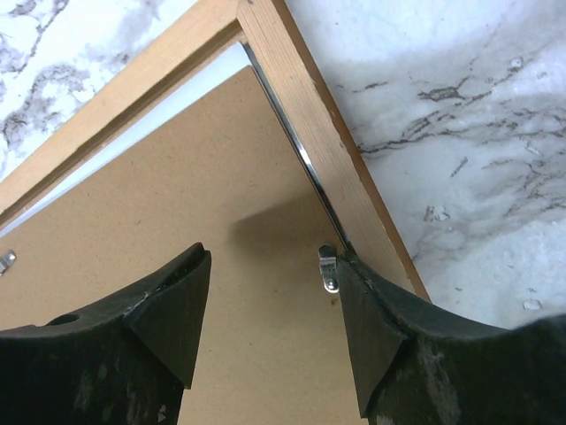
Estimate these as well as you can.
Work out which of point column 269, row 234 and point column 116, row 360 is closer to the camera.

Point column 116, row 360

between point column 94, row 367 and point column 392, row 173 which is further from camera

Point column 392, row 173

Calculate the distance from point column 116, row 360 to point column 94, row 367.

About 0.009m

